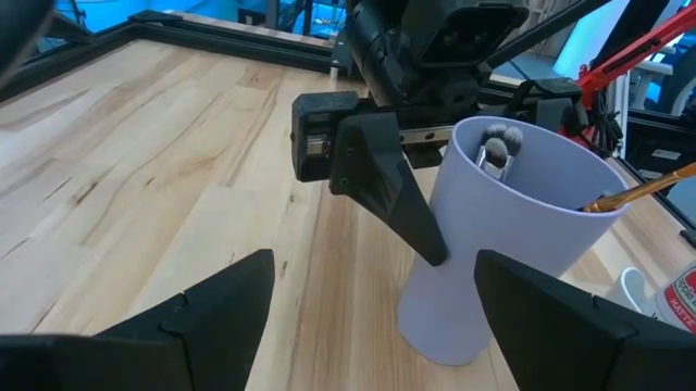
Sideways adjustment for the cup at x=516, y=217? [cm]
right: 5.2
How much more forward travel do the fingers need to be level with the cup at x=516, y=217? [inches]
1.0
